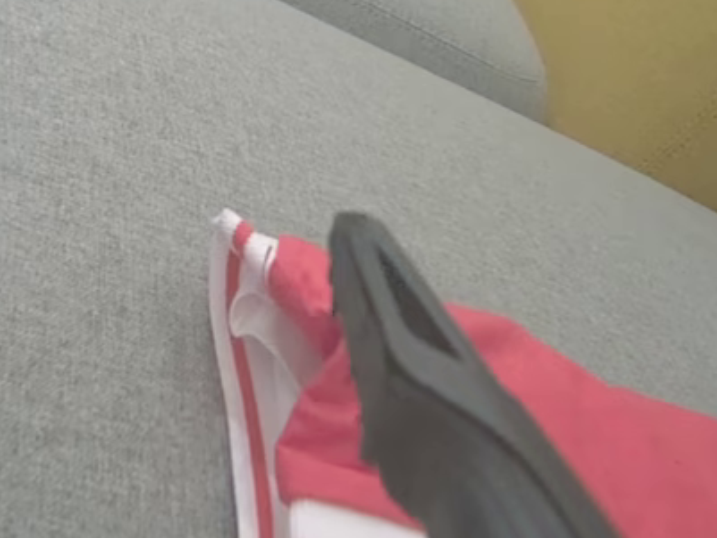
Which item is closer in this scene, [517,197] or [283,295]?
[283,295]

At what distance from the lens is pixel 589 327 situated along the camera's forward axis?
12.92 inches

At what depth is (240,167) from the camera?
0.864 ft

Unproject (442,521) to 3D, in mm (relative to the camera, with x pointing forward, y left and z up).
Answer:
(81, -7, -21)

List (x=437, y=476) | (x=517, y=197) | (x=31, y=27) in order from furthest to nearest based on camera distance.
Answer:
(x=517, y=197)
(x=31, y=27)
(x=437, y=476)

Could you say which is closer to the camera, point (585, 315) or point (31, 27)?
point (31, 27)

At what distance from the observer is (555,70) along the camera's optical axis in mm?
796

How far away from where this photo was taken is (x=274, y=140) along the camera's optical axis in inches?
11.28

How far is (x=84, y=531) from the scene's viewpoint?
0.523 feet

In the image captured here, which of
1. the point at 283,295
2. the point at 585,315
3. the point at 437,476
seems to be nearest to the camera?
the point at 437,476

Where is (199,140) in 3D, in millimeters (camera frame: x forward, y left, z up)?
(259, 47, 39)

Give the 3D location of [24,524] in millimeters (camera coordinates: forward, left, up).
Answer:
(153, 59, -46)

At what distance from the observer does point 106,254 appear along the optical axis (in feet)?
0.671

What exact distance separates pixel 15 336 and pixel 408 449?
114 mm

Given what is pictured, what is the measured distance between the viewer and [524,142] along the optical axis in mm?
450

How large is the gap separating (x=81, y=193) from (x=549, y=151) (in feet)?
0.970

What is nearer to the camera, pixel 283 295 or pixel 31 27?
pixel 283 295

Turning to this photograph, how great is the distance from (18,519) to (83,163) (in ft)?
0.327

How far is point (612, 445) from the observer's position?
0.804 feet

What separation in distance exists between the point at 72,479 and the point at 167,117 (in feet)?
0.420

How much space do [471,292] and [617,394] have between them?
0.171 feet

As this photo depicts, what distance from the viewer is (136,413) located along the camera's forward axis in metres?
0.182

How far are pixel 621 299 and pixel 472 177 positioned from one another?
0.231ft
